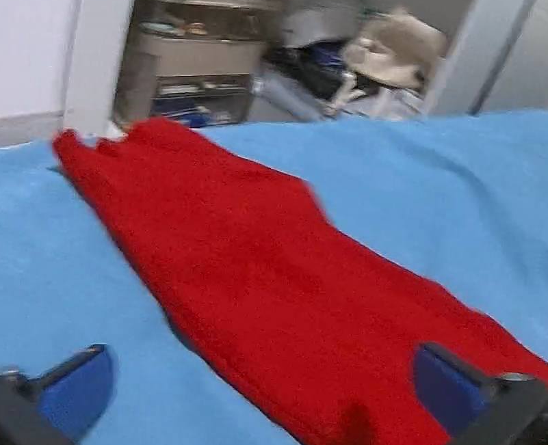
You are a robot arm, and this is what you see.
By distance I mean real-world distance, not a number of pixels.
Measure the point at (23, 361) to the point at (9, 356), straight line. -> 5 millimetres
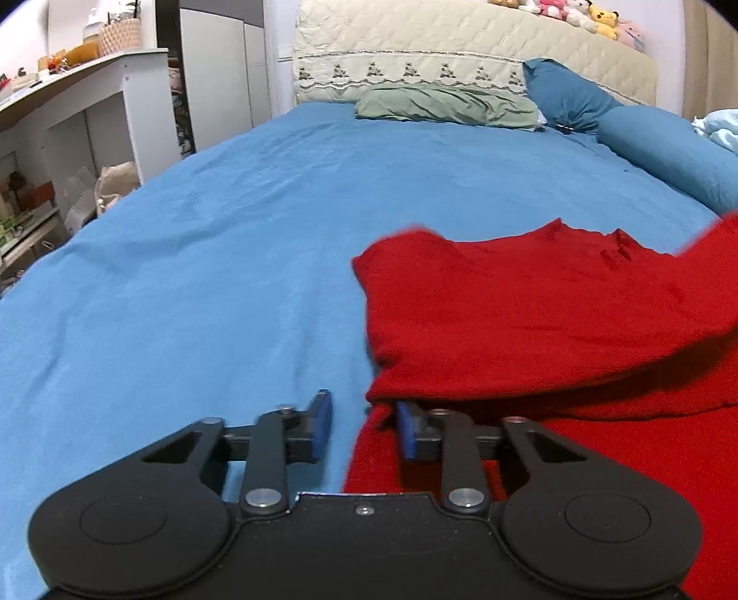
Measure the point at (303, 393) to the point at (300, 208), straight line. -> 242 millimetres
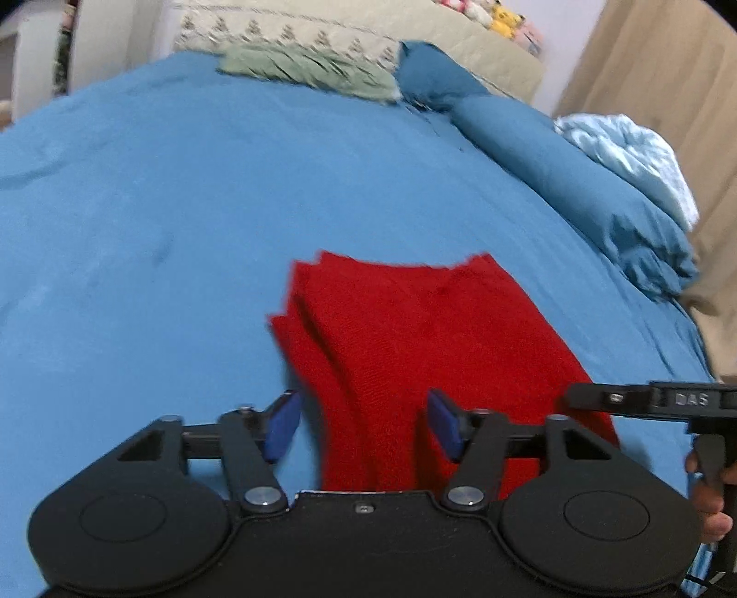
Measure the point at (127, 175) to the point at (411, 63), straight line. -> 1327 millimetres
